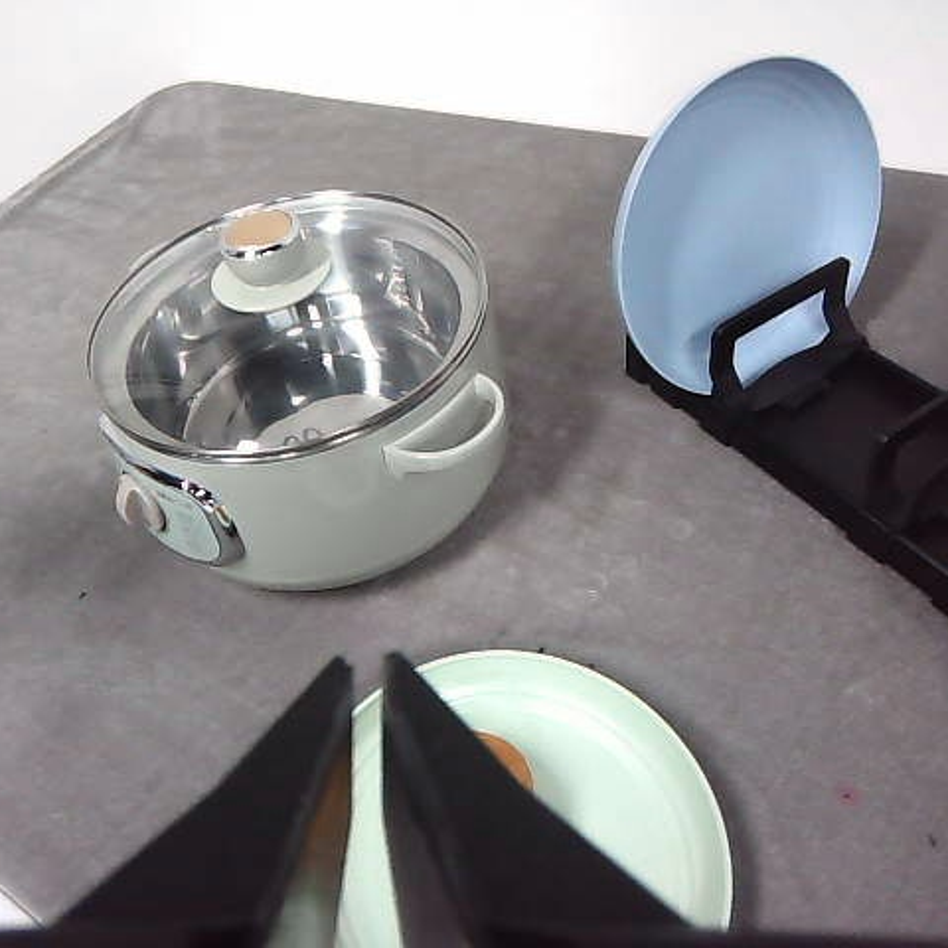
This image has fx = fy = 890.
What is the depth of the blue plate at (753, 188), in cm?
56.6
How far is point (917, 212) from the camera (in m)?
0.683
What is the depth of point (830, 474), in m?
0.521
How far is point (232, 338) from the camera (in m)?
0.607
